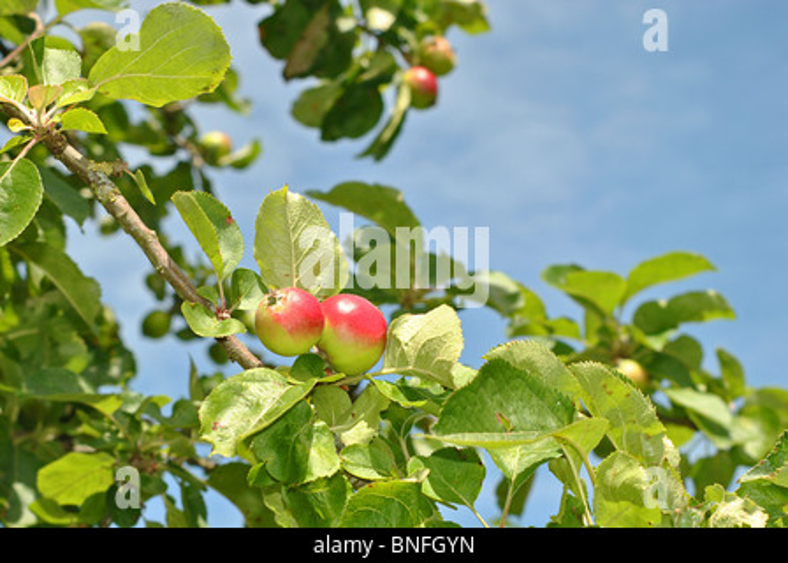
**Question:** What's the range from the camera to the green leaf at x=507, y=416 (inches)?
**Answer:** 22.9 inches

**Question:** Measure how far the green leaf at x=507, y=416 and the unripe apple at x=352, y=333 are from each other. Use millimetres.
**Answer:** 116 millimetres

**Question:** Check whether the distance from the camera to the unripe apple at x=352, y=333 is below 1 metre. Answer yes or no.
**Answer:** yes

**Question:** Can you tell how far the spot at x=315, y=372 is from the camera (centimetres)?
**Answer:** 66.1 centimetres

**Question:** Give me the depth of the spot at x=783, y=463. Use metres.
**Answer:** 0.612 metres

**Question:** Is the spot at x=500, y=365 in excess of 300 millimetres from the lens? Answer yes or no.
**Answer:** yes

